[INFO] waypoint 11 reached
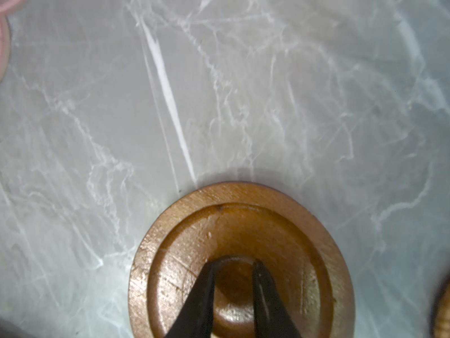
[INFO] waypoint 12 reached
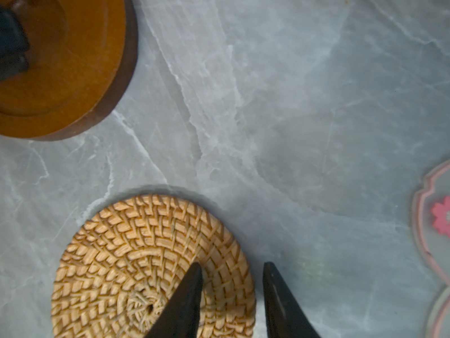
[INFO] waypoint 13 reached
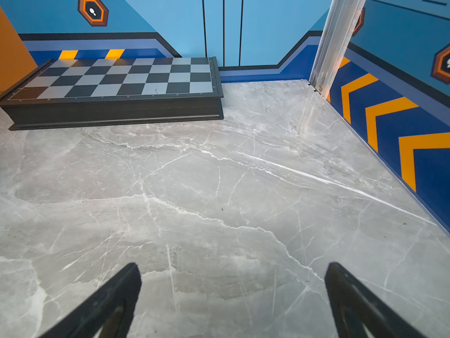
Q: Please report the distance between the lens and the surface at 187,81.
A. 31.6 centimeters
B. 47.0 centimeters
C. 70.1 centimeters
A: A.
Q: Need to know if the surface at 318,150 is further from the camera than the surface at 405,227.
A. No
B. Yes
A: B.
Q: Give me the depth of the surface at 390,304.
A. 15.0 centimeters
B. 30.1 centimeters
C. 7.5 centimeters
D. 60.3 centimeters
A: A.
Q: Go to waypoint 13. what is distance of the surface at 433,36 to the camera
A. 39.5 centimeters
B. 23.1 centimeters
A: B.
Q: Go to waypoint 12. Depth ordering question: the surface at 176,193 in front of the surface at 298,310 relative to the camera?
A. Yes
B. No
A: B.
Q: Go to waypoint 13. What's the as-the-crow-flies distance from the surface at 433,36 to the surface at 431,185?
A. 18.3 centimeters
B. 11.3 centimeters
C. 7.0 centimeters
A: A.
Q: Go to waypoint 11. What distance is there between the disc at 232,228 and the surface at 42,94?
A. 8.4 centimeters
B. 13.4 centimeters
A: B.
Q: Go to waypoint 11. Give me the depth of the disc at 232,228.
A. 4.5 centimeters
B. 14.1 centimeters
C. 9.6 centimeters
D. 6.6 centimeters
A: C.
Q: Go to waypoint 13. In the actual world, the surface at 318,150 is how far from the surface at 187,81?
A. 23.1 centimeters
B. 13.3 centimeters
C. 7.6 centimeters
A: A.
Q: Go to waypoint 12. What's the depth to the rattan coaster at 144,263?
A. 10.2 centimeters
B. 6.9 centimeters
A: A.
